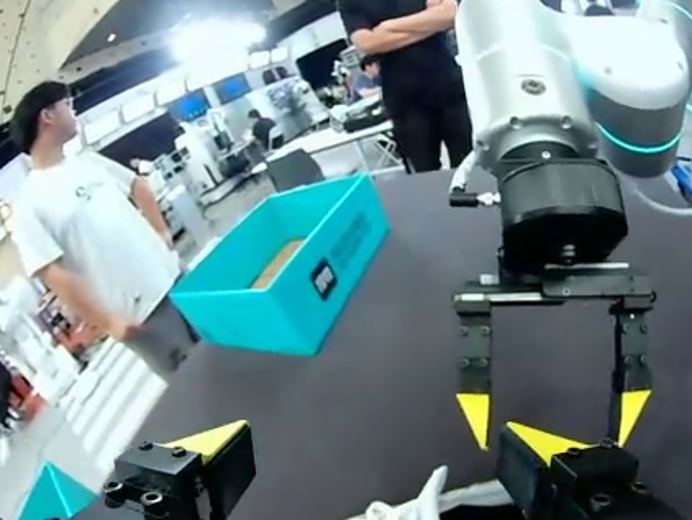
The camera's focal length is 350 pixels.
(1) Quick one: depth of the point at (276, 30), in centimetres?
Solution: Somewhere near 612.8 centimetres.
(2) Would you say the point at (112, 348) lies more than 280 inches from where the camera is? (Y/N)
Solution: N
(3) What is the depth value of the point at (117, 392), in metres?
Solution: It's roughly 2.270 metres from the lens.
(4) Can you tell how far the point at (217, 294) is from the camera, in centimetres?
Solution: That's 52.3 centimetres.
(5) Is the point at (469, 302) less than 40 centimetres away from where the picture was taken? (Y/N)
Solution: Y
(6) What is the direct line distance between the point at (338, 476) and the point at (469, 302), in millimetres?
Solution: Close to 270 millimetres.
